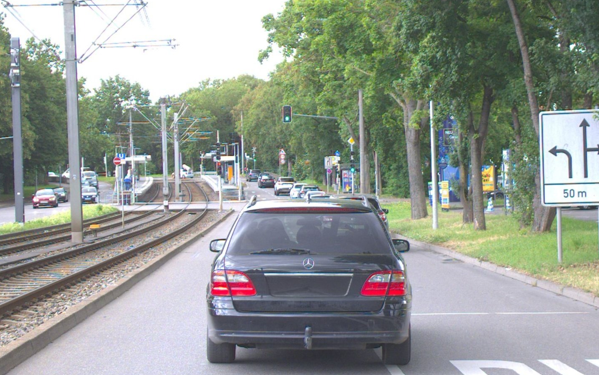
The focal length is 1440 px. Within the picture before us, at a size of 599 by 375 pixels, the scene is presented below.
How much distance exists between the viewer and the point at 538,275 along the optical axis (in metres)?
24.5

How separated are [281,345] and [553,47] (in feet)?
68.9

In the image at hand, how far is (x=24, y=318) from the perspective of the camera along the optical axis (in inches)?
659

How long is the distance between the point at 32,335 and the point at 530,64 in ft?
81.4

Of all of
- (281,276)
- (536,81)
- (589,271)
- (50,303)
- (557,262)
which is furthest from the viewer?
(536,81)

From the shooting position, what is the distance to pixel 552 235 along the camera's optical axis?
1286 inches

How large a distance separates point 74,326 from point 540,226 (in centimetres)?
2266

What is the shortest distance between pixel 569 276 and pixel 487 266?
626 centimetres

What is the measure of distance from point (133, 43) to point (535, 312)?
2620cm

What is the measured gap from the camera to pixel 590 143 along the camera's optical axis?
24.6 meters

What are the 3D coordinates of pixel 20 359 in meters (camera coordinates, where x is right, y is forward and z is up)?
(-2.39, 12.23, -1.46)

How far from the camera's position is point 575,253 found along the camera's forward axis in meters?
26.7

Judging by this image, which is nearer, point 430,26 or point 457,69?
point 430,26

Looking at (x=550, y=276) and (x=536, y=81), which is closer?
(x=550, y=276)

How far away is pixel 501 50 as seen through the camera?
38.0 metres

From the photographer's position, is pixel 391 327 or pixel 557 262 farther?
pixel 557 262

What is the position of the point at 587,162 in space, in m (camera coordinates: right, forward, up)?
(4.89, 24.59, 0.42)

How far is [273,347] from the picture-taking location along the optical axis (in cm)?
1147

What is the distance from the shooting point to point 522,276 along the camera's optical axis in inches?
1010

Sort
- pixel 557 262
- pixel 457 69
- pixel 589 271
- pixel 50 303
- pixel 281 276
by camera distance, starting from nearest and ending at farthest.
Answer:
pixel 281 276, pixel 50 303, pixel 589 271, pixel 557 262, pixel 457 69

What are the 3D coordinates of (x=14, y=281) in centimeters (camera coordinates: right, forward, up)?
(-486, 2444, -158)

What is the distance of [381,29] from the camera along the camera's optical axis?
39557 mm

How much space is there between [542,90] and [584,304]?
45.1 feet
